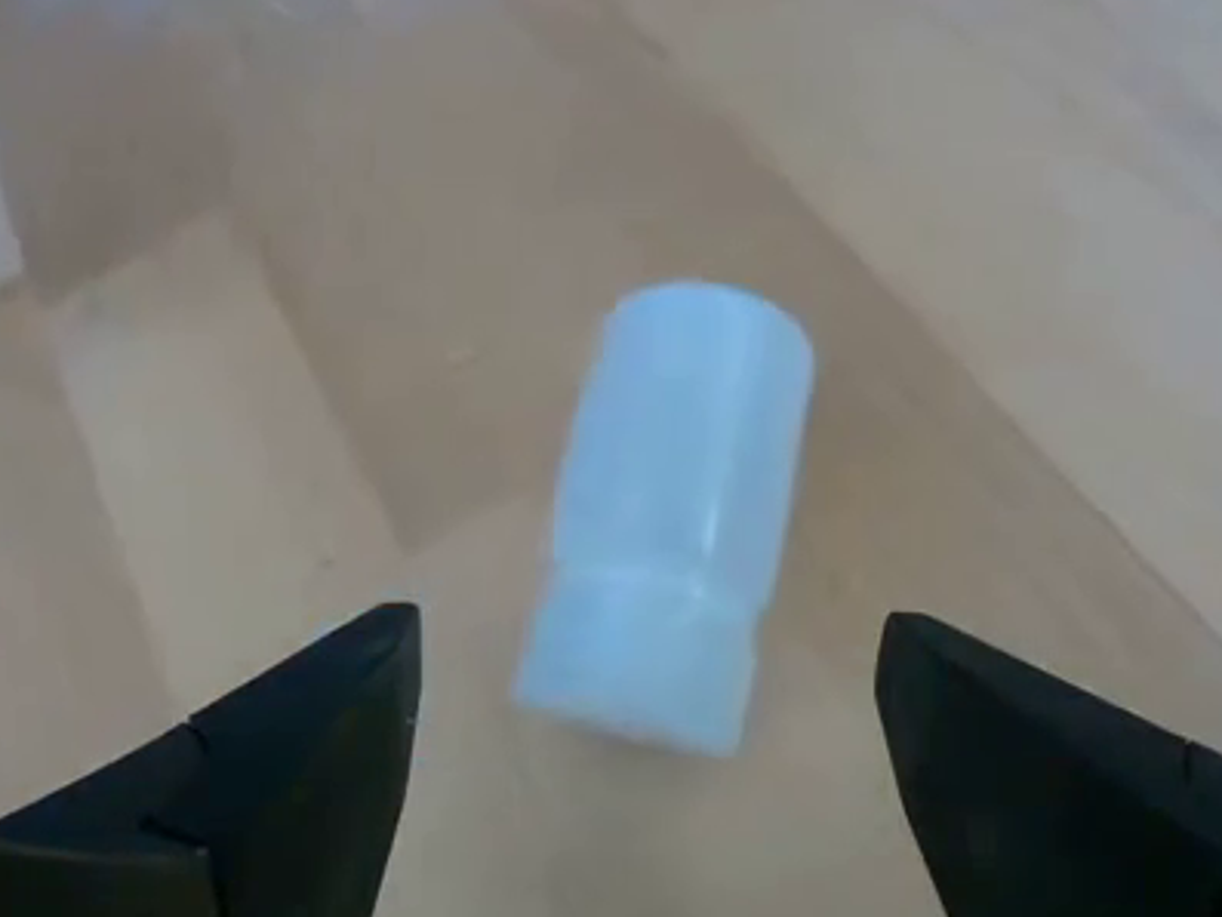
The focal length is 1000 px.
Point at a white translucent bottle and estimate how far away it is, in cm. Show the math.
Location: (672, 500)
Edge pixels: (623, 733), (720, 288)
Size in pixels = sqrt((720 - 623)^2 + (733 - 288)^2) = 455 px
Real size: about 6.4 cm
Depth = focal length * real size / size in pixels = 1000 * 6.4 / 455 = 14.1 cm
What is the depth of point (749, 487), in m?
0.139
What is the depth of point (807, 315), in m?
0.174
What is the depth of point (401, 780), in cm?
9.3
